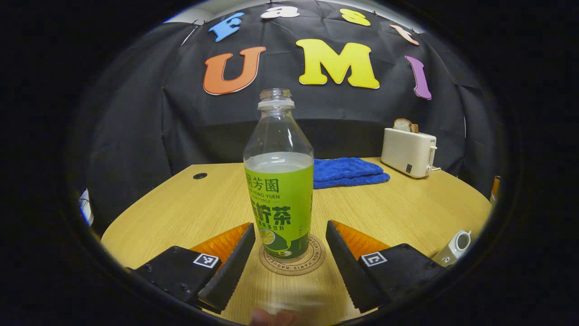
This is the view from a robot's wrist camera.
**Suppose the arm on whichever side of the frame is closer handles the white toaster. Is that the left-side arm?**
no

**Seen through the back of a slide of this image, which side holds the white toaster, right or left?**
left

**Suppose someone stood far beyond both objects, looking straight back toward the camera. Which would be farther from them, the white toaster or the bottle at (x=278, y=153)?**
the bottle

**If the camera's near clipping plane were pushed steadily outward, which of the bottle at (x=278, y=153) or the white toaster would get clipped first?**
the bottle

